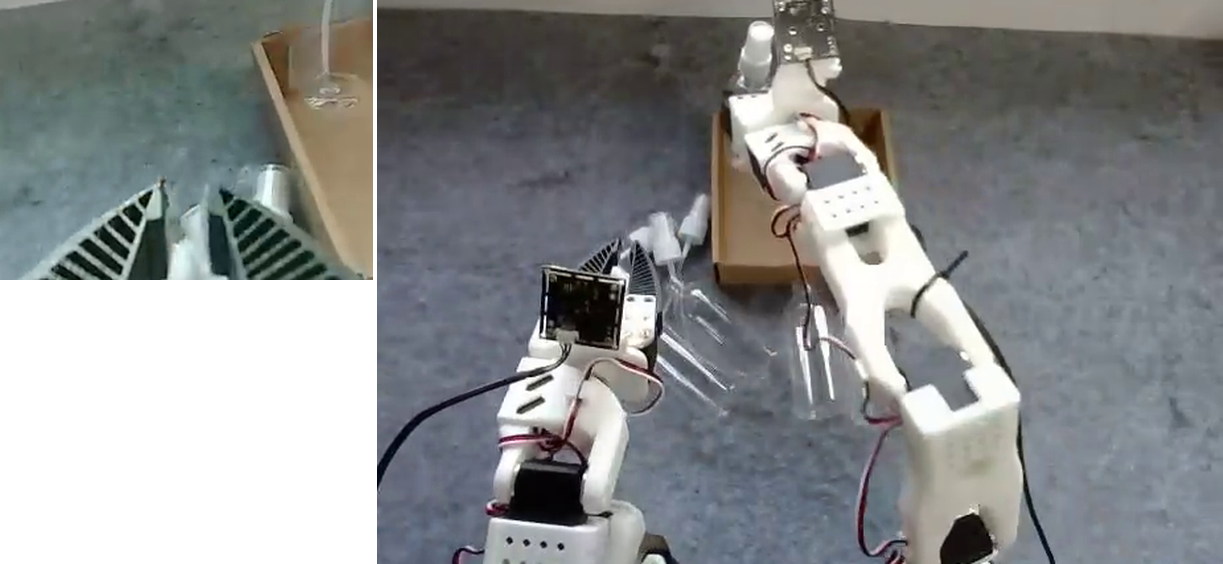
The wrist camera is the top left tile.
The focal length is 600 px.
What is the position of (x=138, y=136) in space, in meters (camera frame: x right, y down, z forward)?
(-0.027, -0.002, 0.338)

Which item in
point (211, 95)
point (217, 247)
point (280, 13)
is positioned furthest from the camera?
point (280, 13)

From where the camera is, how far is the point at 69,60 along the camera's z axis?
1.313 feet

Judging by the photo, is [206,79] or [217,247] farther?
[206,79]

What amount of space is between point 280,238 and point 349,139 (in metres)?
0.21

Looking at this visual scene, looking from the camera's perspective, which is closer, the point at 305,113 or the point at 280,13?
the point at 305,113

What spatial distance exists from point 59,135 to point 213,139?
90 mm

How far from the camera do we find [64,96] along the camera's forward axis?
37.3 centimetres

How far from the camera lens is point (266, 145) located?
318mm

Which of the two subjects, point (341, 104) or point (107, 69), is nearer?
point (341, 104)

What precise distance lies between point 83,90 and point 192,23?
0.09 metres

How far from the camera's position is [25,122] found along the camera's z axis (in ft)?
1.18

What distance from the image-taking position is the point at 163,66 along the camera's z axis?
0.38 meters

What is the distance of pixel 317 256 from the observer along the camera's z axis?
4.12 inches

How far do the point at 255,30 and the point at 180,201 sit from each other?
149mm

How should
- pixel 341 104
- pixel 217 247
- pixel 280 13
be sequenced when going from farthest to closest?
pixel 280 13, pixel 341 104, pixel 217 247

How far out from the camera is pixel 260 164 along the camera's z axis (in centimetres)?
30.9

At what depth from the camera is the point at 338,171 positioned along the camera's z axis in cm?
29.8

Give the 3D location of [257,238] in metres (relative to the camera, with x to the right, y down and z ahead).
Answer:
(0.014, 0.019, 0.117)

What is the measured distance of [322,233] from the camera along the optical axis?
0.24 metres

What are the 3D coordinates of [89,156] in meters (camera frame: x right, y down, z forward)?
(-0.053, 0.009, 0.331)

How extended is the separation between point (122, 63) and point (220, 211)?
278 mm

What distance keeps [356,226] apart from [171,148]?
0.11 meters
